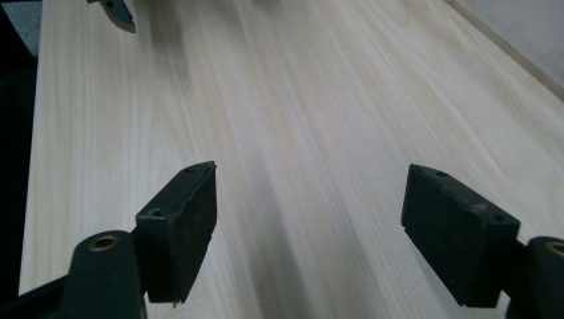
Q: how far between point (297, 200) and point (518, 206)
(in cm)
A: About 10.4 cm
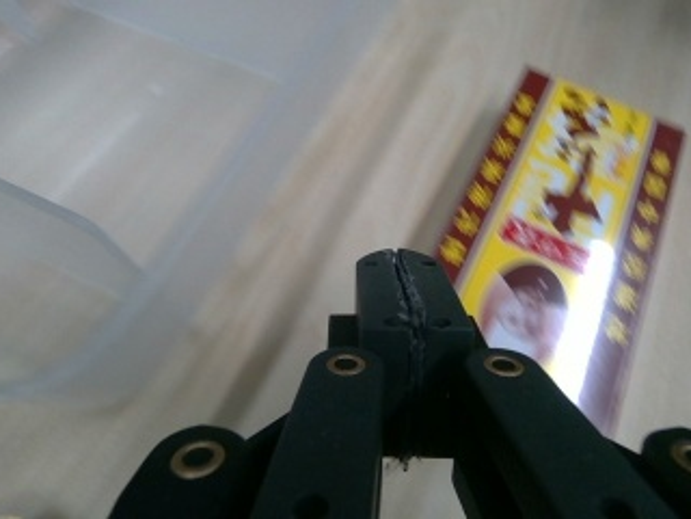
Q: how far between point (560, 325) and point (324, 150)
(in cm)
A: About 10.2 cm
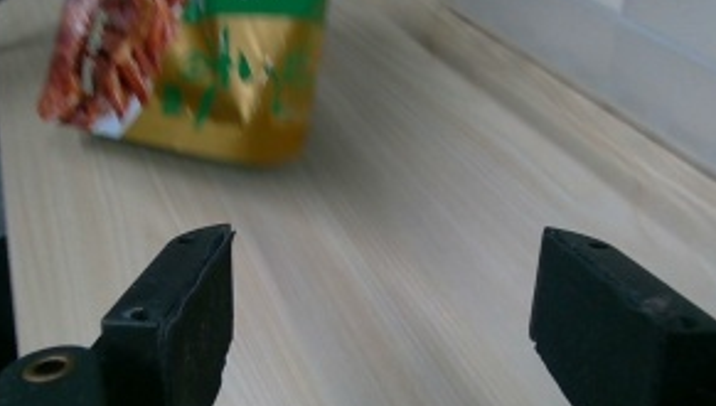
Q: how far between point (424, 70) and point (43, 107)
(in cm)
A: About 20.7 cm
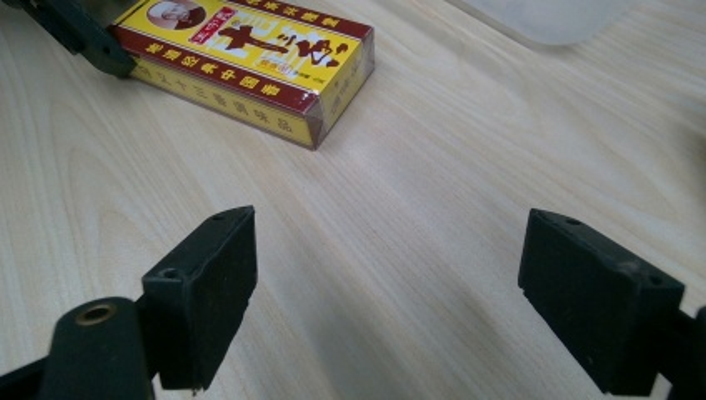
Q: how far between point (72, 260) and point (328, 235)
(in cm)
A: About 10.1 cm
